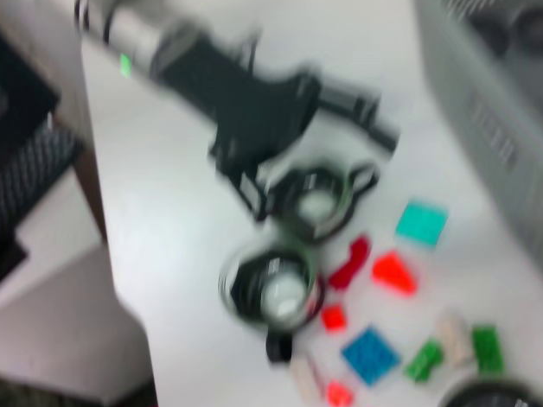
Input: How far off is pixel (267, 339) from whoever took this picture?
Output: roughly 38.3 cm
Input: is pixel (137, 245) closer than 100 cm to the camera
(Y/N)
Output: Y
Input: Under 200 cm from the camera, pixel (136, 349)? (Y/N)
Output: Y
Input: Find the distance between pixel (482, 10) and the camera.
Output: roughly 47.7 cm
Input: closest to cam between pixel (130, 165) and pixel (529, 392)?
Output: pixel (529, 392)
